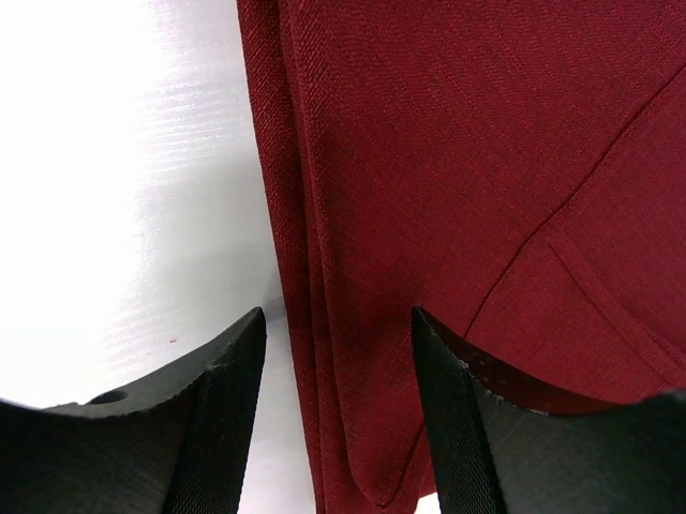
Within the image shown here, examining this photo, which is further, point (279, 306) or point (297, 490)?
point (297, 490)

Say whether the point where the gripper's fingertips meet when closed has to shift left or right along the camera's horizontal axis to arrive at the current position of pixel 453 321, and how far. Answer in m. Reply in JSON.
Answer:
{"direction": "right", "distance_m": 0.050}

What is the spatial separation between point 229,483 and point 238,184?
84 mm

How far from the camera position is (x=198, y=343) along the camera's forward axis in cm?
14.8

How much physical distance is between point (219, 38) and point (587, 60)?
12.9cm

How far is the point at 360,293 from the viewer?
151mm

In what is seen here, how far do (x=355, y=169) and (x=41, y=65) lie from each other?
0.088m

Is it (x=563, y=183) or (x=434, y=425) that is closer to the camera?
(x=434, y=425)

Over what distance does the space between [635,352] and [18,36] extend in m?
0.288

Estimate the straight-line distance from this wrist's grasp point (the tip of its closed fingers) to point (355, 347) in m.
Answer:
0.020

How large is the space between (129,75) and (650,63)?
18.5 centimetres

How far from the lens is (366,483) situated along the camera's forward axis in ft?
0.630

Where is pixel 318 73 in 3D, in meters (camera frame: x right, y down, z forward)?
(-0.006, -0.051, 0.121)

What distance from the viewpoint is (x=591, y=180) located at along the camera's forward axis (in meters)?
0.176

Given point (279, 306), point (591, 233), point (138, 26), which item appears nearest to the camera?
point (138, 26)

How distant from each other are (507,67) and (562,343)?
0.439 feet

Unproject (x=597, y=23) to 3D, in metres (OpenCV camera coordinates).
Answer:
(0.091, -0.081, 0.148)

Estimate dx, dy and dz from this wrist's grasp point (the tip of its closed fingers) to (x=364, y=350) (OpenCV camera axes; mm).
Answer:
(12, 17, 13)

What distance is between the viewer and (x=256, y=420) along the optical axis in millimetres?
168

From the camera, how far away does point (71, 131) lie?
4.46 inches

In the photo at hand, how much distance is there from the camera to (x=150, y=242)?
130 millimetres

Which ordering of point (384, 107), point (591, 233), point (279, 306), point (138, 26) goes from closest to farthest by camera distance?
point (138, 26), point (384, 107), point (279, 306), point (591, 233)

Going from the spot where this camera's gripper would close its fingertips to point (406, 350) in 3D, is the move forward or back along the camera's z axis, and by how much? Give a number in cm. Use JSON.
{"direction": "forward", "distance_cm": 2.4}

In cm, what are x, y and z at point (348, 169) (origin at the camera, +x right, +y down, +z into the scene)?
(0.3, -2.6, 13.4)

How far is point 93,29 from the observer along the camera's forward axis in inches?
4.22

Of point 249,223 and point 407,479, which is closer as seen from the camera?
point 249,223

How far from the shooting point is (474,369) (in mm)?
92
